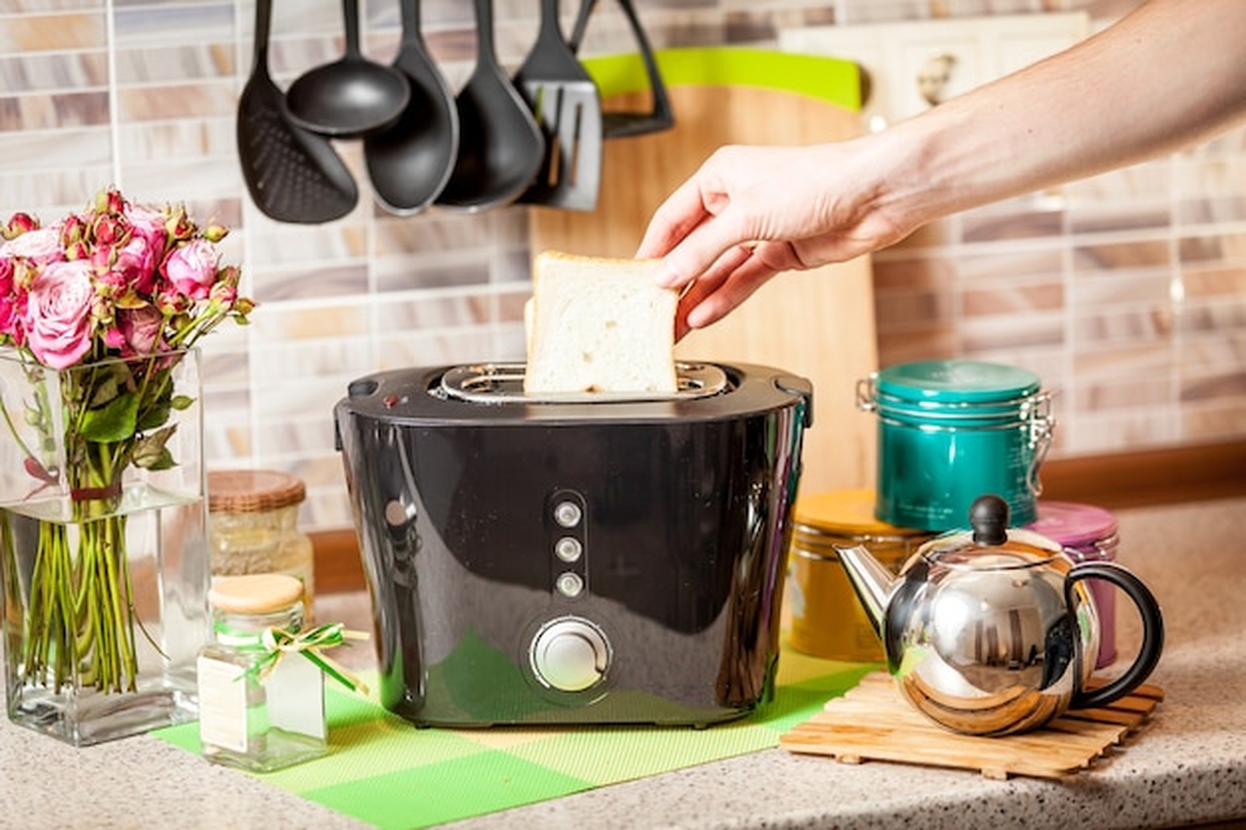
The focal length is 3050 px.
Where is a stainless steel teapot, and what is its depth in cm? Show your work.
Position in the image: (996, 623)
Edge pixels: (856, 592), (1159, 655)
Size in the image = √((1159 - 856)² + (655 - 592)²) = 309 px
Real size ≈ 18.1 cm
Distance = focal length × real size / size in the image = 3050 × 18.1 / 309 = 178.7 cm
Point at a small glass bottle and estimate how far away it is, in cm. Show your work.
Position in the image: (253, 691)
Edge pixels: (249, 576), (267, 771)
Size in the image = √((267 - 249)² + (771 - 576)²) = 196 px
Real size ≈ 11.7 cm
Distance = focal length × real size / size in the image = 3050 × 11.7 / 196 = 182.1 cm
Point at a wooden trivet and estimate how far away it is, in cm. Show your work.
Position in the image: (938, 745)
Edge pixels: (787, 733), (1137, 725)
Size in the image = √((1137 - 787)² + (733 - 725)²) = 350 px
Real size ≈ 20.9 cm
Distance = focal length × real size / size in the image = 3050 × 20.9 / 350 = 182.1 cm
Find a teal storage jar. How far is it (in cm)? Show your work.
Position in the image: (956, 440)
Edge pixels: (878, 448), (1053, 426)
Size in the image = √((1053 - 878)² + (448 - 426)²) = 176 px
Real size ≈ 11.5 cm
Distance = focal length × real size / size in the image = 3050 × 11.5 / 176 = 199.3 cm
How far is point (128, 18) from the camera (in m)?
2.116
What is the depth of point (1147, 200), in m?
2.402
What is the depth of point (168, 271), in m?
1.813
